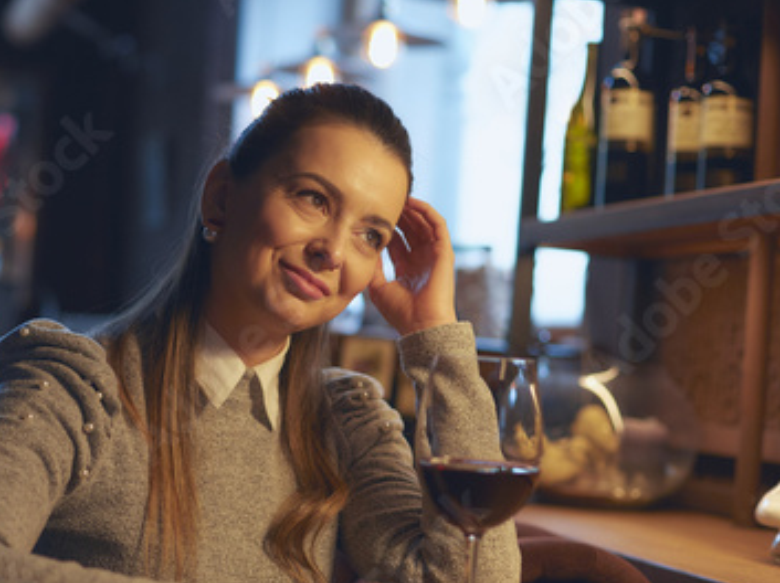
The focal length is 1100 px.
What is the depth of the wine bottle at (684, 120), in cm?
167.0
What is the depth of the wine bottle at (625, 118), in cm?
180.3
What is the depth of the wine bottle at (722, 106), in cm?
159.1
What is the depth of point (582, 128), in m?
1.989
